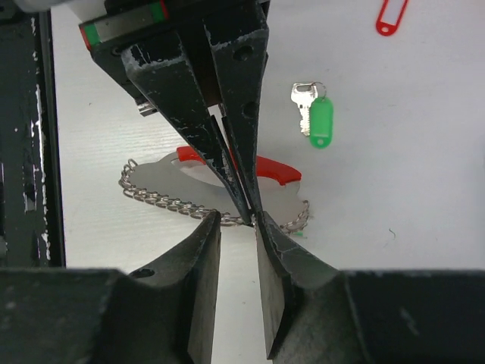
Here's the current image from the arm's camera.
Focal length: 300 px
Is the small key less than 40 cm from the gripper's fingertips? Write 1 for yes and 0 for no.
1
Looking at the image, how far left or right of the fingertips is the red tag located at (395, 13)?
Looks like 15.4 cm right.
What is the separation between the fingertips and the green key tag located at (322, 106)?
17.3 cm, roughly.
